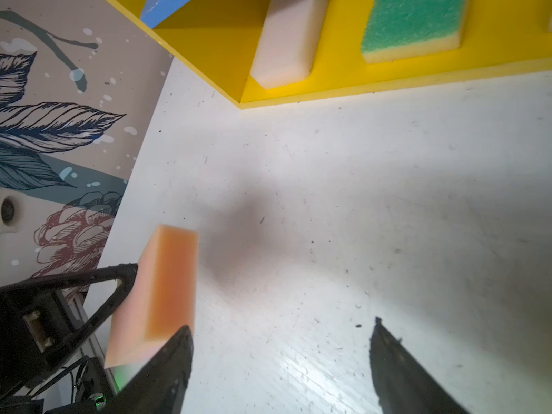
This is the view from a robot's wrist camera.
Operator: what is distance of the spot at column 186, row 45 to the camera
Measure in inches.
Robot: 10.1 inches
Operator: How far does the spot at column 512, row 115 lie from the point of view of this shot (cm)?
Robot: 14.6 centimetres
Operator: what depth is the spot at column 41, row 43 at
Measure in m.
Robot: 0.453 metres
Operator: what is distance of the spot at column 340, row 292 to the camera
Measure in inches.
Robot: 7.3 inches
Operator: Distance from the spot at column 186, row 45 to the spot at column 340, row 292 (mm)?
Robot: 284 millimetres
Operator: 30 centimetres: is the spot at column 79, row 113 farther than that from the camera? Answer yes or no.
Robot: yes
